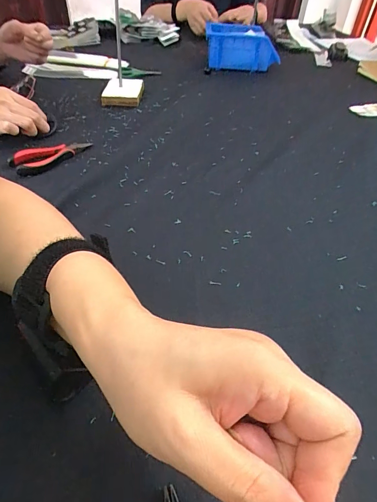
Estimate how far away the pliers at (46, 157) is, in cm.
46.4
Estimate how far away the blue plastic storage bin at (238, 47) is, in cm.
81.5
